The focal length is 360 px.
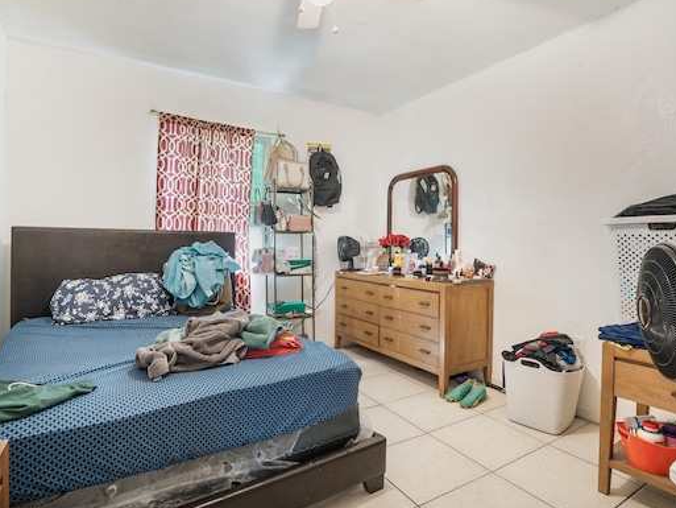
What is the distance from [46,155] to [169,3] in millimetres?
1519

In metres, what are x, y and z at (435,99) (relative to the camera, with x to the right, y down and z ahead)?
(0.93, -1.46, 3.32)

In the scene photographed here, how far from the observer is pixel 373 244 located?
12.4ft

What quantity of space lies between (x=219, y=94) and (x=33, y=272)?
1990mm

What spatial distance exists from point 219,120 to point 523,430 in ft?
11.1

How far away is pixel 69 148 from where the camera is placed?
2912 millimetres

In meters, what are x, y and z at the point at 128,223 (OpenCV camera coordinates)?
(-1.69, -0.25, 3.10)

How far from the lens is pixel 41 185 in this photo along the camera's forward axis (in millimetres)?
2859

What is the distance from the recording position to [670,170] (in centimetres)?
180

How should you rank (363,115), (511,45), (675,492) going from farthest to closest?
(363,115) > (511,45) > (675,492)

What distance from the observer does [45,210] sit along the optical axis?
9.42ft

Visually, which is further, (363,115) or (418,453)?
(363,115)

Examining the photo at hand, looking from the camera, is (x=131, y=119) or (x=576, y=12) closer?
(x=576, y=12)

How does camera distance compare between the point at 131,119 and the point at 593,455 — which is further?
the point at 131,119

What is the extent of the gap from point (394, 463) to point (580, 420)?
52.1 inches

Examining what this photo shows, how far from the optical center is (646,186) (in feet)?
6.22

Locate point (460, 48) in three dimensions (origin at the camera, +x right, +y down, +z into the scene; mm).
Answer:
(893, -1488, 2512)

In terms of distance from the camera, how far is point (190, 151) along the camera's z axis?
10.5 feet

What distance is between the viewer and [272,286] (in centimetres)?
364

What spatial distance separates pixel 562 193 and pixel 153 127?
3.21m

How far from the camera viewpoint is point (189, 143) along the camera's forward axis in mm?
3180

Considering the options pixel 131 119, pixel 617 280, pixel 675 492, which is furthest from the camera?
pixel 131 119

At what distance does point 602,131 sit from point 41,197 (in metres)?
3.90
